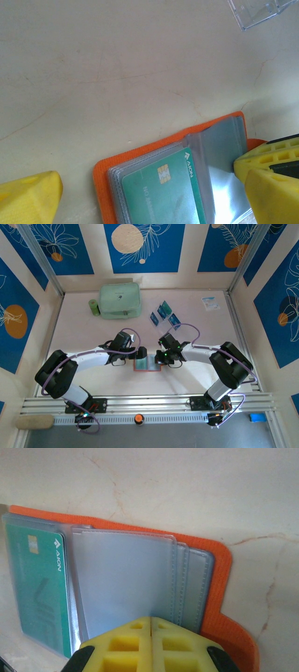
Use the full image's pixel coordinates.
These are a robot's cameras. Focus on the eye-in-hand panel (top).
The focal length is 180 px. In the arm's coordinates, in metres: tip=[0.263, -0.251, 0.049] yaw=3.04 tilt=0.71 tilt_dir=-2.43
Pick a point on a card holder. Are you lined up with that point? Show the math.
Card holder: pixel (140, 156)
Spot straight below the gripper: (136, 171)
Gap right in the image: about 0.006 m
Gap up in the image: about 0.007 m
Image right, in the arm's axes = (cos(yaw), sin(yaw)) = (cos(3.04), sin(3.04)) = (-0.995, 0.101)
Image up, in the arm's axes = (-sin(yaw), cos(yaw)) = (-0.101, -0.995)
Move = gap right * image right + gap up * image up = 0.006 * (-0.995, 0.101) + 0.007 * (-0.101, -0.995) = (-0.007, -0.006) m
Target = tip + move = (0.263, -0.251) + (-0.007, -0.006) = (0.256, -0.257) m
Distance to move = sqrt((-0.007)^2 + (-0.006)^2) = 0.009 m
Lined up (within 0.02 m)? 0.009 < 0.02, so yes
